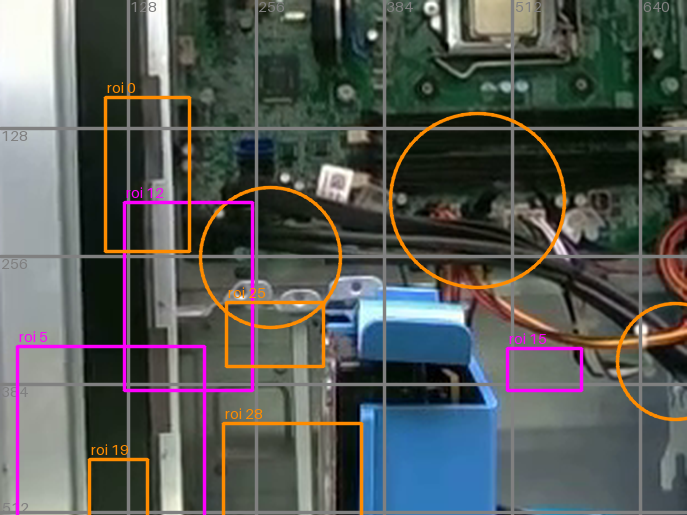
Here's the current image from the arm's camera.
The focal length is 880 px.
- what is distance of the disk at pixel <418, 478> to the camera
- 123 mm.
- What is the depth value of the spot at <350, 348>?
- 137 mm.
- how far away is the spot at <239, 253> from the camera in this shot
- 407 mm.
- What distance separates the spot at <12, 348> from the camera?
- 425 mm.
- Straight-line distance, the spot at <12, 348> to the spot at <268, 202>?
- 166 mm.
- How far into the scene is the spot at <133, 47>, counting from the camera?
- 259 mm.
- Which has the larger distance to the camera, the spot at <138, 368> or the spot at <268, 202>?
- The spot at <268, 202>.
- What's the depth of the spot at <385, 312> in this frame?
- 130 mm.
